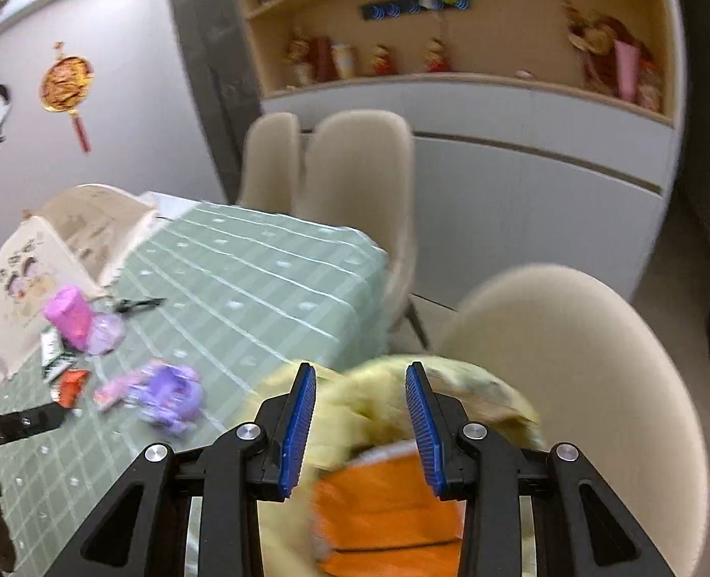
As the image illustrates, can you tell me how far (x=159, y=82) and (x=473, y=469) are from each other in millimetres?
2434

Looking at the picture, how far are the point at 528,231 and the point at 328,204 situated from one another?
65.0 centimetres

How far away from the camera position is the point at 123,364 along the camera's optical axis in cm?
34.7

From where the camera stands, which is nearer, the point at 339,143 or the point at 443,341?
the point at 443,341

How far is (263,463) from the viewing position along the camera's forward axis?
6.9 centimetres

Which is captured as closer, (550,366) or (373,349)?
(550,366)

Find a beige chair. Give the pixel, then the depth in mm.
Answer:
[578,349], 184 mm

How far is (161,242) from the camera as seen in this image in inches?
24.60

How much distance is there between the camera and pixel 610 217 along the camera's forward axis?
668 mm

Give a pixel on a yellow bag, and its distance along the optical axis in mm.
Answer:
[374, 404], 232 mm

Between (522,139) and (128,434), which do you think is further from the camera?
(522,139)

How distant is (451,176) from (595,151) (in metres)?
0.49

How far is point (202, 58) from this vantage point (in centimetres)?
138.2

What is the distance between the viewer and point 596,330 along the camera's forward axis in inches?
6.75

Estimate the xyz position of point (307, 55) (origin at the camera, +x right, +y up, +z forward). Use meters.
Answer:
(-0.242, 1.171, 1.259)

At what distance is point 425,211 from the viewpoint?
113.5 centimetres

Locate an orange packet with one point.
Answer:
(389, 527)

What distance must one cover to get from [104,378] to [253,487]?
43.4 cm

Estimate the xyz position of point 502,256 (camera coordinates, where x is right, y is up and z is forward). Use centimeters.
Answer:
(52.0, 11.3, 102.7)

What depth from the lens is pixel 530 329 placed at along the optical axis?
0.23 metres
